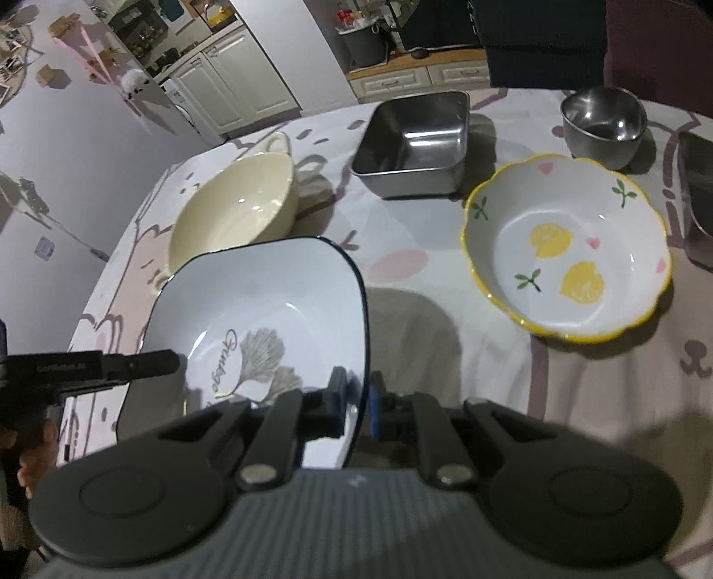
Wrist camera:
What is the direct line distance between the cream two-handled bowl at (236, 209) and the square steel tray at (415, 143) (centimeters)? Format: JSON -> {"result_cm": 23.1}
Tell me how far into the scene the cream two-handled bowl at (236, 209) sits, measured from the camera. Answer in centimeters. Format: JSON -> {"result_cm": 39.0}
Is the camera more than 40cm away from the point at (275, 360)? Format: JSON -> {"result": false}
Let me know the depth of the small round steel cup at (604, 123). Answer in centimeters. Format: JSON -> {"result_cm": 21.1}
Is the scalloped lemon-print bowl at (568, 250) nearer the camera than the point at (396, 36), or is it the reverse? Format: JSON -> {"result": "scalloped lemon-print bowl at (568, 250)"}
